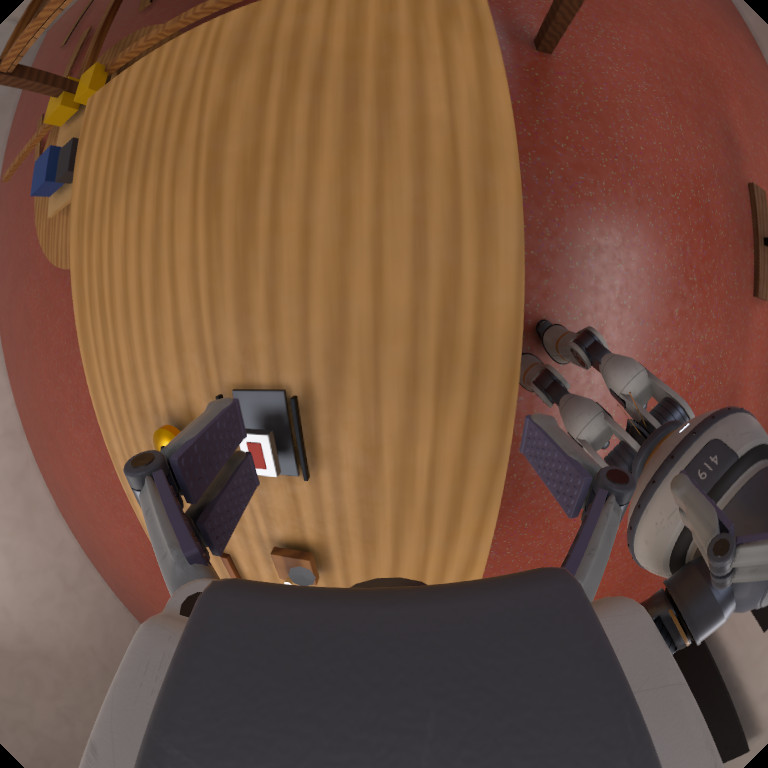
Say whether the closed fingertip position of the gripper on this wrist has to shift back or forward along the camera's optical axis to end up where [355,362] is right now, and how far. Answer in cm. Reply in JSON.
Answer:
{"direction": "forward", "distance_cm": 32.5}

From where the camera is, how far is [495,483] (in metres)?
0.50

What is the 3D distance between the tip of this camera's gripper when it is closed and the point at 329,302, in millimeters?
340

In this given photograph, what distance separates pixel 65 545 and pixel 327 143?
528.1 centimetres

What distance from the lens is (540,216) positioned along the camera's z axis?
3.286 feet

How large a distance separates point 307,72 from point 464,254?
0.39 meters

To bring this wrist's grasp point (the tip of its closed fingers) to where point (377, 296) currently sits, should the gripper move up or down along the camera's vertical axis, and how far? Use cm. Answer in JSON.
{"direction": "up", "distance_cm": 14.3}

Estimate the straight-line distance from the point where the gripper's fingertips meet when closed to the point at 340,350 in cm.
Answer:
33.6

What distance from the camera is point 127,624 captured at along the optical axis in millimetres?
2887

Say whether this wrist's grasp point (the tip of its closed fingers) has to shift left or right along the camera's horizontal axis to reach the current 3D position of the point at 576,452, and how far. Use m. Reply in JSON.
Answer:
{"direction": "right", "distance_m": 0.066}

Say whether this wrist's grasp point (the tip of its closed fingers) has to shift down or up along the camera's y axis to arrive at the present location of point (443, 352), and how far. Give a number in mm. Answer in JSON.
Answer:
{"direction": "up", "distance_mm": 68}

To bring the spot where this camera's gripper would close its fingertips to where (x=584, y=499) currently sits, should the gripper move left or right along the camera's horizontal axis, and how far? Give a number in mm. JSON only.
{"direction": "right", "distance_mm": 66}

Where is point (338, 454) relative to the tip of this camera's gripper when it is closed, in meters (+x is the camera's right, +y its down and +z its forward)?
(-0.076, 0.092, 0.378)

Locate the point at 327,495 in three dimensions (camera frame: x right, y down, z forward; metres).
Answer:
(-0.102, 0.201, 0.540)

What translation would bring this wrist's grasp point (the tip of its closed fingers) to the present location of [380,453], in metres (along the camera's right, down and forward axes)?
(-0.006, 0.087, 0.369)

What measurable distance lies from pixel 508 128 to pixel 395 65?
19.5cm

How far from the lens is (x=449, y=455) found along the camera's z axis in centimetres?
48.7

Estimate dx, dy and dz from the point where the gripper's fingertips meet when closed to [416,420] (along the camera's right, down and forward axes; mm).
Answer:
(48, 31, 343)

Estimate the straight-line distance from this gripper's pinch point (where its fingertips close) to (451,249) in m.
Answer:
0.34

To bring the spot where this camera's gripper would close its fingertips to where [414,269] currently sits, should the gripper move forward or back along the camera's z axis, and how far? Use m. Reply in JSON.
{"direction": "forward", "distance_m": 0.274}
